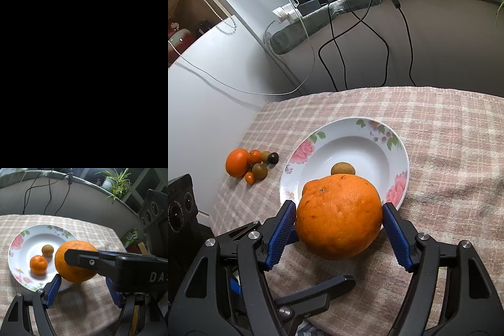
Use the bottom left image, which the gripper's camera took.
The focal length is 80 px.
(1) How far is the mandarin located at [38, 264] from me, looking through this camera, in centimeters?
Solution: 12.1
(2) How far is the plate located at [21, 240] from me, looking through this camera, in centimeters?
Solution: 14.2
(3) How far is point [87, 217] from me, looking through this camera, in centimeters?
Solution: 49.4
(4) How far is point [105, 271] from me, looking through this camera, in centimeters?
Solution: 5.4
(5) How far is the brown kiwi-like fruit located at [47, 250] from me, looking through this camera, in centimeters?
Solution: 15.6
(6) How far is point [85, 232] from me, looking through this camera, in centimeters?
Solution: 30.7
